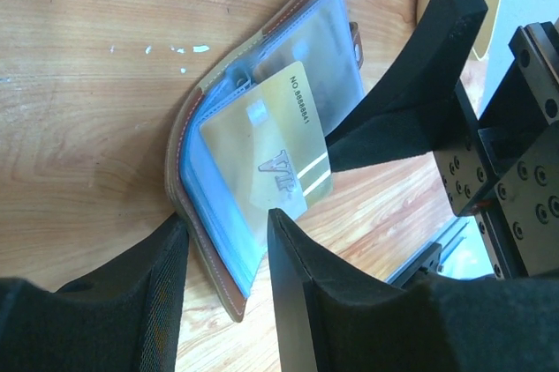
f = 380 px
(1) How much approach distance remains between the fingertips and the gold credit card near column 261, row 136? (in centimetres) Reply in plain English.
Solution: Approx. 3.7 centimeters.
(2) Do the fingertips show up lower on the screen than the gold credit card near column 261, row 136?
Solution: Yes.
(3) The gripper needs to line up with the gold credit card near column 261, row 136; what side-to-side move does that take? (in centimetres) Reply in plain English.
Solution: Roughly 1.2 centimeters to the right for the gold credit card near column 261, row 136.
